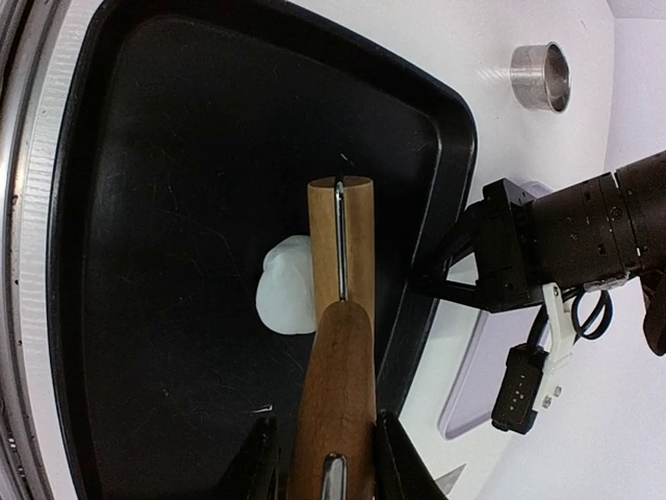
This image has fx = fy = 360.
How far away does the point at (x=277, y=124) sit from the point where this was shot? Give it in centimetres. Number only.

17.8

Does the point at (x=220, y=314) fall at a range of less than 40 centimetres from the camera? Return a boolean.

true

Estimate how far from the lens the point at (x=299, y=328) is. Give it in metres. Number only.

0.189

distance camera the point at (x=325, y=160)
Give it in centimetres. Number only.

19.9

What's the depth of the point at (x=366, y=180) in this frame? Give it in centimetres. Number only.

16.1

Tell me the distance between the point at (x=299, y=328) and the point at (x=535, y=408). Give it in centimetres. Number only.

14.3

